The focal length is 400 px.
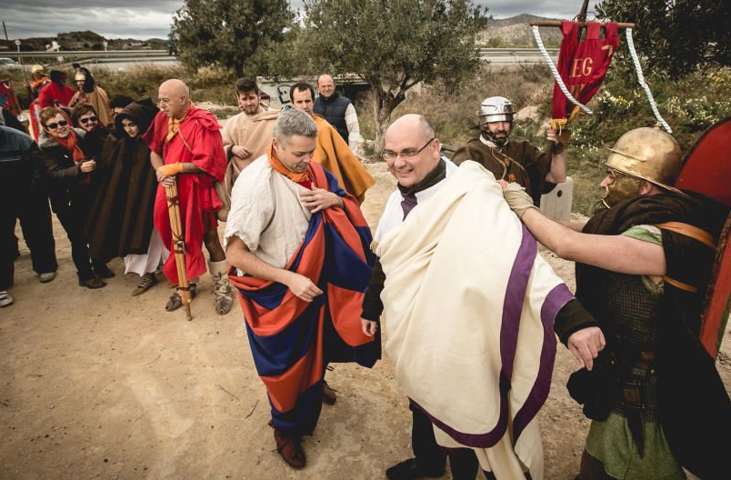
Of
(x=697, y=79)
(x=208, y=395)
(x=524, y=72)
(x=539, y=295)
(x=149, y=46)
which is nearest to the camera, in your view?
(x=539, y=295)

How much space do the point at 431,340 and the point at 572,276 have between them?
4.12 metres

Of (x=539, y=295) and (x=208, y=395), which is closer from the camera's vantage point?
(x=539, y=295)

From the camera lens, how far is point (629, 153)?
5.51 ft

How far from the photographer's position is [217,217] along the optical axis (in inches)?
190

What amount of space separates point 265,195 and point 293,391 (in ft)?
4.22

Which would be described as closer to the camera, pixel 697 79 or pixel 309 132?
pixel 309 132

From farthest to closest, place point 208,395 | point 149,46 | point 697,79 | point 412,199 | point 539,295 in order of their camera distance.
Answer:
point 149,46 → point 697,79 → point 208,395 → point 412,199 → point 539,295

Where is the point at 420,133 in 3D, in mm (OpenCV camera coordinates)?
(283, -538, 1951)

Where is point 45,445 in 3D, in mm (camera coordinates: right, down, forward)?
(-2360, 1519, 3231)

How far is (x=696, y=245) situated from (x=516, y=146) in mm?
2735

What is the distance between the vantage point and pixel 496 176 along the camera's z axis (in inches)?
150

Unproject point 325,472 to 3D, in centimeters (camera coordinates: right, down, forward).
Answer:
(-26, 159, 281)

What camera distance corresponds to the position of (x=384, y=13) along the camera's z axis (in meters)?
10.2

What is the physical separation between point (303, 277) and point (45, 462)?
2.47 metres

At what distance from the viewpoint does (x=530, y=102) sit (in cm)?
1454

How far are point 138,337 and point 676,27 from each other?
6.36 meters

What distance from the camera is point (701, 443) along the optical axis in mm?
1606

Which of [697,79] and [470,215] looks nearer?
[470,215]

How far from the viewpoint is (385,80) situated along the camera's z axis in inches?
433

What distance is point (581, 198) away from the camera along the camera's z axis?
25.0ft

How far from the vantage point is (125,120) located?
4788mm

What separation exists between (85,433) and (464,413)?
310cm
